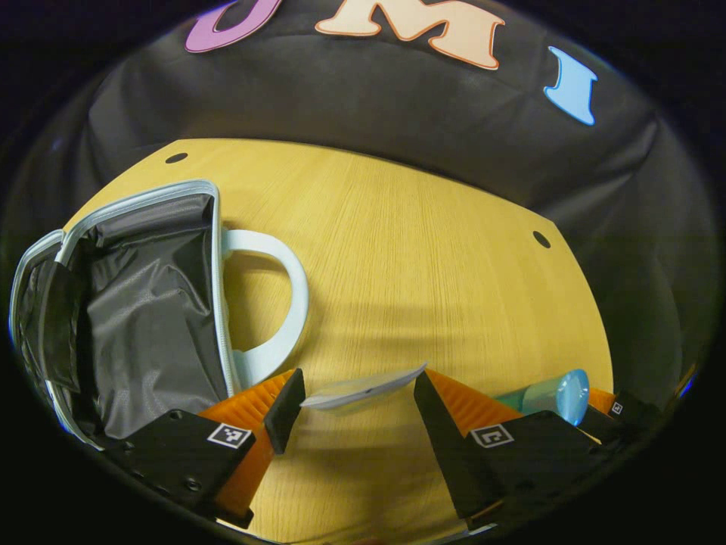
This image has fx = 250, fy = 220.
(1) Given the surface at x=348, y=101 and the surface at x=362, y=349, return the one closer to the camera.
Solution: surface at x=362, y=349
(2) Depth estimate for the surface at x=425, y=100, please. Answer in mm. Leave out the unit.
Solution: 313
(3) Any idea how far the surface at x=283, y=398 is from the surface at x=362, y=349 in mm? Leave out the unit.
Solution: 105
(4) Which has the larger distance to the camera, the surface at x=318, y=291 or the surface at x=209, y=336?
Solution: surface at x=318, y=291
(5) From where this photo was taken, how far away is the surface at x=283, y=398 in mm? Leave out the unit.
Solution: 100
